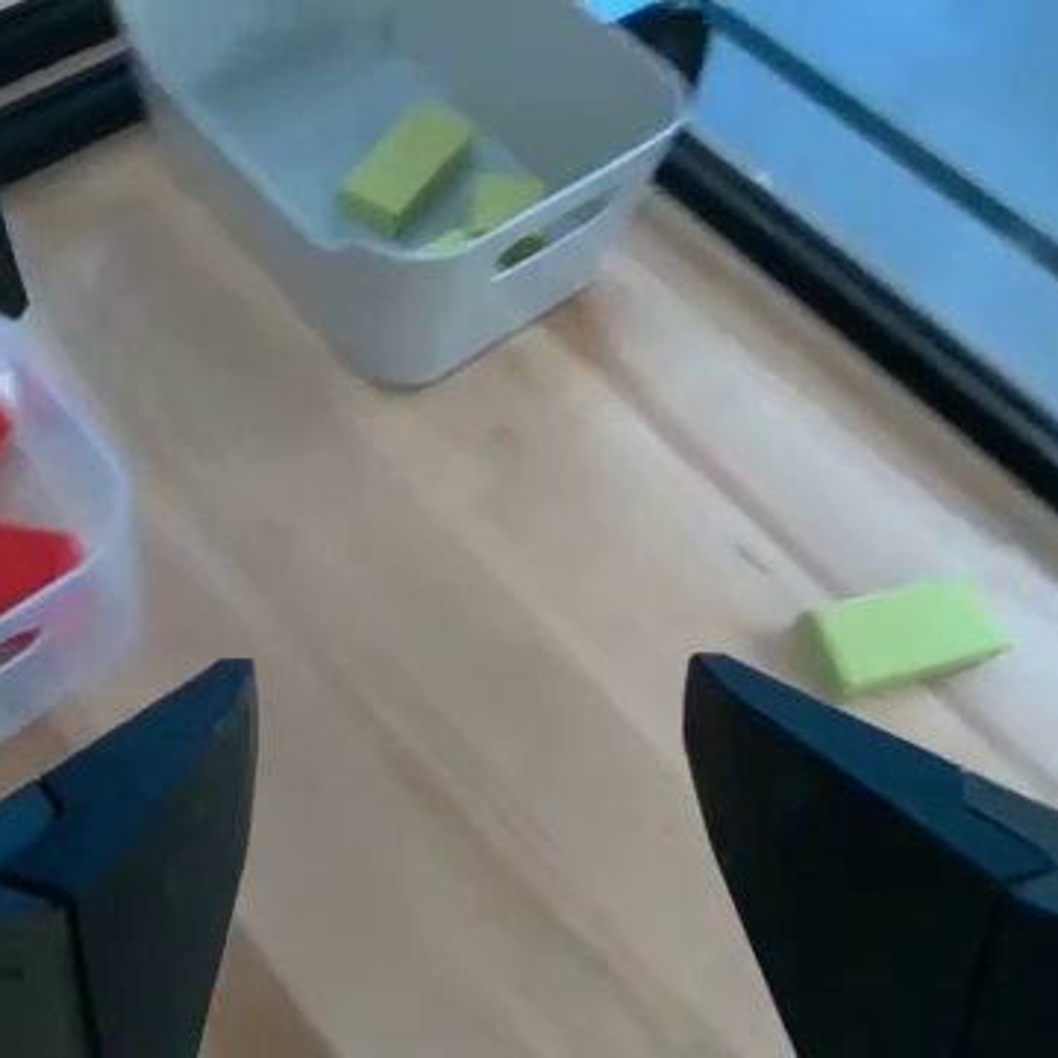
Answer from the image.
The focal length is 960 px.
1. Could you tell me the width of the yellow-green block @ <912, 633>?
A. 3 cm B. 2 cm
A.
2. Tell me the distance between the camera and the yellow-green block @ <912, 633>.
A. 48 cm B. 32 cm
B.
